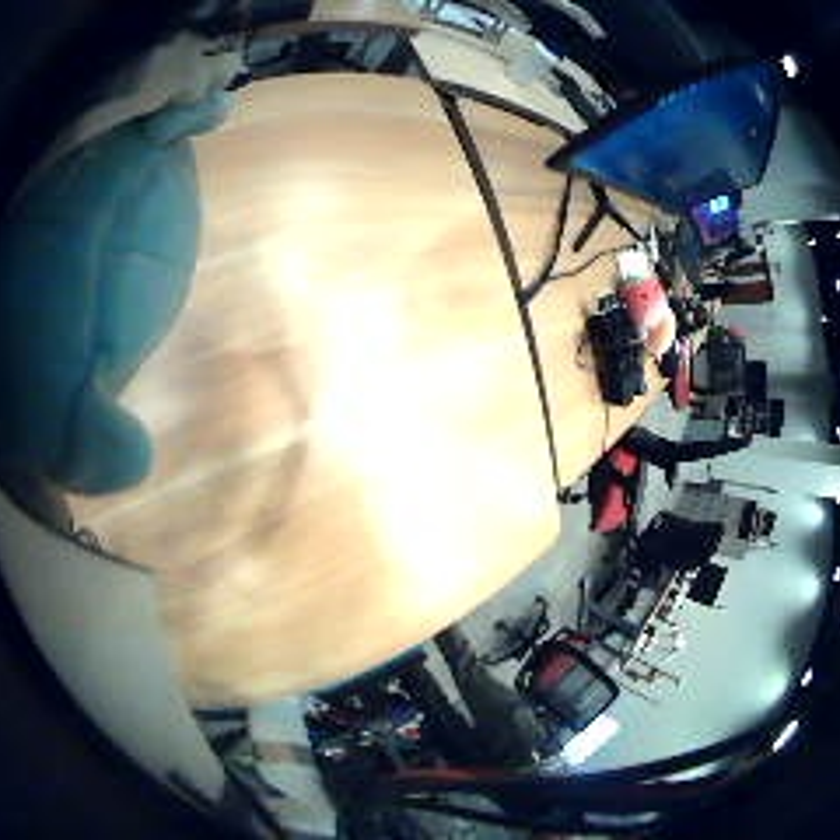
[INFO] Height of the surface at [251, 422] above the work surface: 0.0cm
